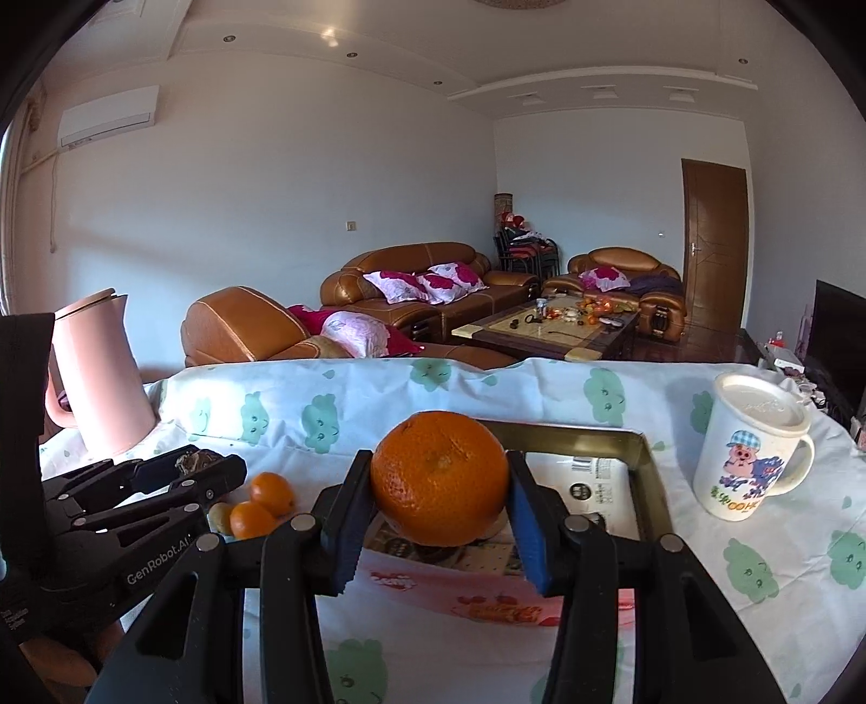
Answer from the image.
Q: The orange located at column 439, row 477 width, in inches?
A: 1.6 inches.
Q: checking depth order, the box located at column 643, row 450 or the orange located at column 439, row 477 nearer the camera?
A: The orange.
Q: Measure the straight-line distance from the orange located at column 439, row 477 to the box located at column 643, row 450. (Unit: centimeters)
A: 20.9 centimeters.
